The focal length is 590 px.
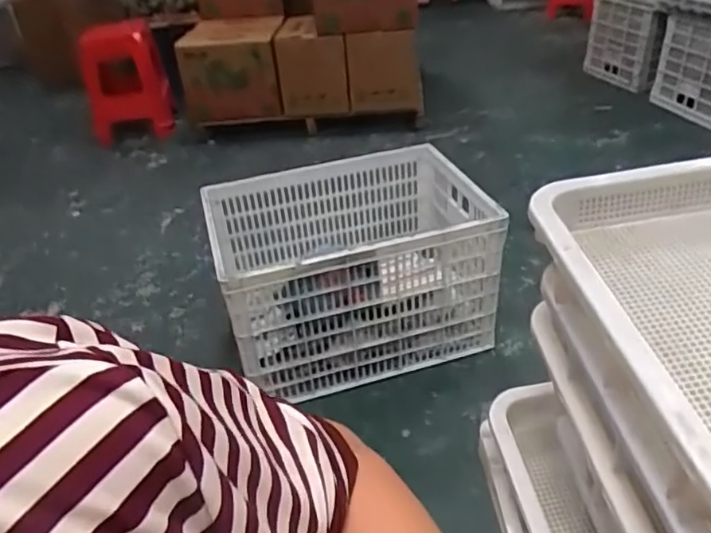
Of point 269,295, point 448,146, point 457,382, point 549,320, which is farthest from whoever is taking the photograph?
point 448,146

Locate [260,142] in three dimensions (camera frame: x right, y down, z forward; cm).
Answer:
(-42.1, -55.4, 261.3)

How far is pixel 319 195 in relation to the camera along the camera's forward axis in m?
1.622

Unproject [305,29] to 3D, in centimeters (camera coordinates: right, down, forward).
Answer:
(-20.5, -96.8, 240.2)

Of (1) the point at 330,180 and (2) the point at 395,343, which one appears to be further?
(1) the point at 330,180

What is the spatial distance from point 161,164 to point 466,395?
6.486 ft

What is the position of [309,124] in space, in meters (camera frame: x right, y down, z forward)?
(-0.199, -0.614, 2.540)

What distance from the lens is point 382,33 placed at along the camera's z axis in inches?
84.11

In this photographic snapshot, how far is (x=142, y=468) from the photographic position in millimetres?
181

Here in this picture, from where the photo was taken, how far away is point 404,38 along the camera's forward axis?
85.93 inches

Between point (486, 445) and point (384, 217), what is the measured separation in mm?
1041

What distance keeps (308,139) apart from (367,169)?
1.040 meters

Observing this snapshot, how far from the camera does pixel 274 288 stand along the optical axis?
123.9 centimetres

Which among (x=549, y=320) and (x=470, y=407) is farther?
(x=470, y=407)

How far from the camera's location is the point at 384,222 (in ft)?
5.698

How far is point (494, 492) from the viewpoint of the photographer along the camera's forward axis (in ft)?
2.402

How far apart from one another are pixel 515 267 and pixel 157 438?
1744 millimetres

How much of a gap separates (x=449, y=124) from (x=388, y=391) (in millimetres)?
1483

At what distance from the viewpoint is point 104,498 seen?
0.558 feet

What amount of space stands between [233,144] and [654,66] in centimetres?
187.8

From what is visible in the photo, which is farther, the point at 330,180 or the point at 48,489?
the point at 330,180

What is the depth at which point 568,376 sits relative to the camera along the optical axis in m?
0.560

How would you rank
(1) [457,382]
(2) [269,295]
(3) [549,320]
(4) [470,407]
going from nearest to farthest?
(3) [549,320] → (2) [269,295] → (4) [470,407] → (1) [457,382]
